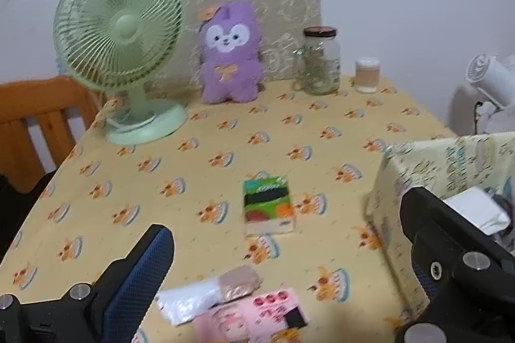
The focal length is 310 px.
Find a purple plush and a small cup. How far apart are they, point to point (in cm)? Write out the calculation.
Purple plush: pixel (230, 38), depth ≈ 59.9 cm
Small cup: pixel (368, 67), depth ≈ 64.1 cm
Difference across the image ≈ 29.8 cm
Depth difference = 64.1 - 59.9 = 4.2 cm
Straight-line distance = √(difference across the image² + depth difference²) = √(29.8² + 4.2²) = 30.1 cm
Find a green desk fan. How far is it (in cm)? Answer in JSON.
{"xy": [119, 15], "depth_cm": 36.3}
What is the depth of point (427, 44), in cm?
76.9
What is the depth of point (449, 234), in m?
0.077
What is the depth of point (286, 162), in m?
0.438
